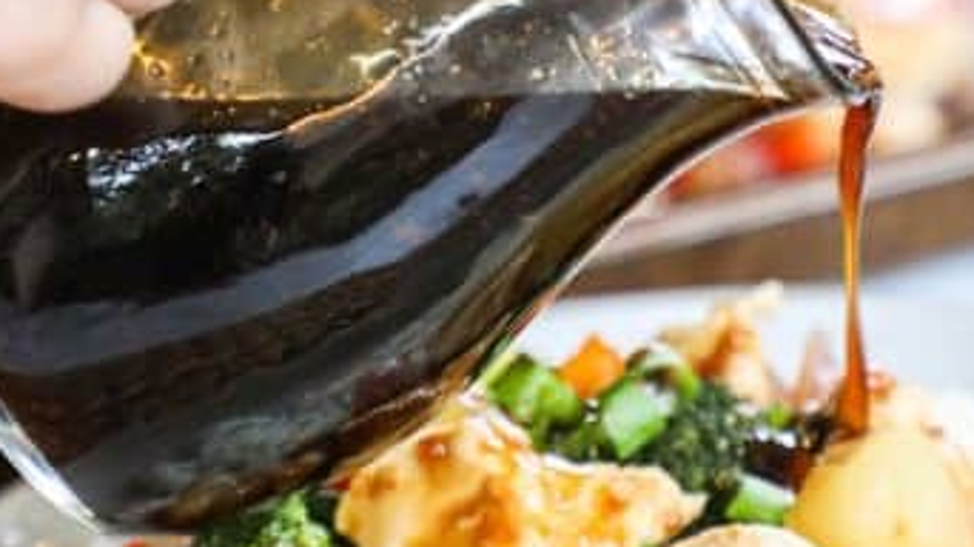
depth to the cooked chicken piece @ (496, 525) (millimetres): 520
distance from camera to pixel (212, 331) (millimetres): 480
the glass carafe depth (from camera) (millimetres): 474
pixel (303, 249) camera distance (millimetres): 478
pixel (118, 229) camera distance (millimetres): 477
point-to-point distance the cooked chicken piece @ (496, 525)–the glass carafe @ (368, 132) (millimetres): 70
line length pixel (303, 249) to pixel (212, 331) (millimetres): 15
sensor-to-pixel (593, 371) distance (millimetres): 571
